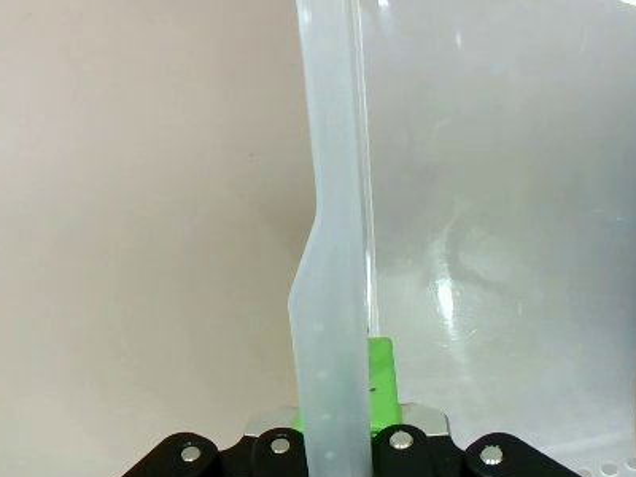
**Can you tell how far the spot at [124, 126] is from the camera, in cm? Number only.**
26.9

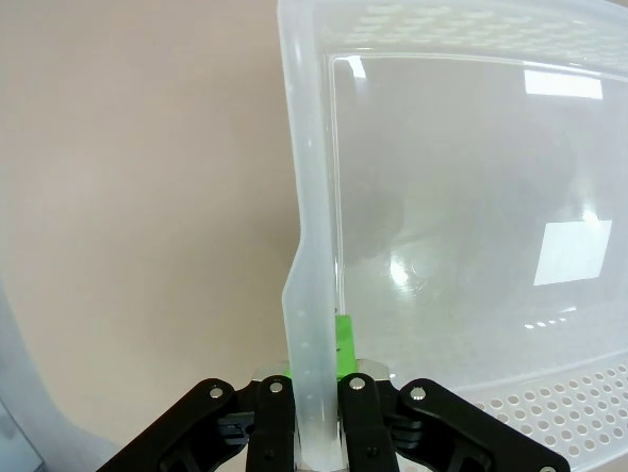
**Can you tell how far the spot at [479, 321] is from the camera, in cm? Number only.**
24.0

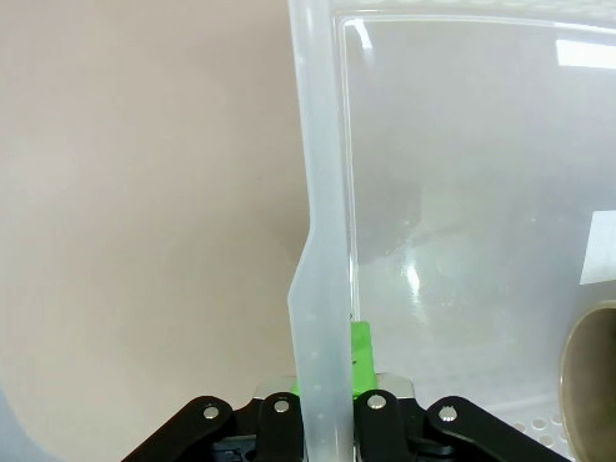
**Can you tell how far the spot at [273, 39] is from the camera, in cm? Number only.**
22.9

